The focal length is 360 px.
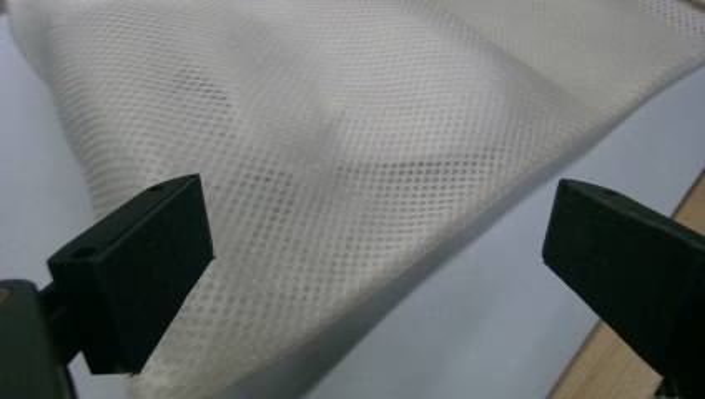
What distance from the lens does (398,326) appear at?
0.506 feet

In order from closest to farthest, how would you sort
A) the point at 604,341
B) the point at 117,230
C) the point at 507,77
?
the point at 117,230
the point at 604,341
the point at 507,77

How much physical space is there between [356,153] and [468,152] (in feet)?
0.179

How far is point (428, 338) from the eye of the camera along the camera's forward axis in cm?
15.1

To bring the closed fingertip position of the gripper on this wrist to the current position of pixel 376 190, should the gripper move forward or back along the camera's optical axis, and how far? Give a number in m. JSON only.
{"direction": "forward", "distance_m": 0.058}

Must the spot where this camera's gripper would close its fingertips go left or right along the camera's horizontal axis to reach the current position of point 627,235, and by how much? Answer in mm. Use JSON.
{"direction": "right", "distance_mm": 47}

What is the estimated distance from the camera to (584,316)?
0.506 feet

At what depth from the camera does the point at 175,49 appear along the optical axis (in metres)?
0.200

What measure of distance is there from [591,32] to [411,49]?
139mm

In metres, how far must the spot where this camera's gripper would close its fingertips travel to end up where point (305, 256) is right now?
0.051

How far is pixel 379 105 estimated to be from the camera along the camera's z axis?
196 mm

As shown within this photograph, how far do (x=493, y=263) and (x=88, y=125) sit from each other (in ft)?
0.648

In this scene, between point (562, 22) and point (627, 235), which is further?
point (562, 22)

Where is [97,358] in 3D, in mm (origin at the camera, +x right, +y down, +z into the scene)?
(-46, 28, 64)

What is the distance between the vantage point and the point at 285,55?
0.707 ft

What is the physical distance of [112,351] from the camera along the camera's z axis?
64 millimetres

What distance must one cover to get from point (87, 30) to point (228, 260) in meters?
0.163

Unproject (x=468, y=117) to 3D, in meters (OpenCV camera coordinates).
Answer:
(0.059, -0.042, 0.185)

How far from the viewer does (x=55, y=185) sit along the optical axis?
19.7 centimetres

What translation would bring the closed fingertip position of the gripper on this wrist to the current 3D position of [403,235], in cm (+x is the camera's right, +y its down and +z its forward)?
(1.3, 0.8, 4.7)

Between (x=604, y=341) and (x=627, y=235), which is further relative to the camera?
(x=604, y=341)

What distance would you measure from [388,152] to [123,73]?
5.54 inches

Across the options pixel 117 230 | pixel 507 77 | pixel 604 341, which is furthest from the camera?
pixel 507 77

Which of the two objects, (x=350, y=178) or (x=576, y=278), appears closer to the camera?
(x=576, y=278)

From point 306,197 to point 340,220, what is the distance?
0.019 meters

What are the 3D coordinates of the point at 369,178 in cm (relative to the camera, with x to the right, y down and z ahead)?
(0.8, -1.0, 17.4)

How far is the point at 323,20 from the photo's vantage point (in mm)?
235
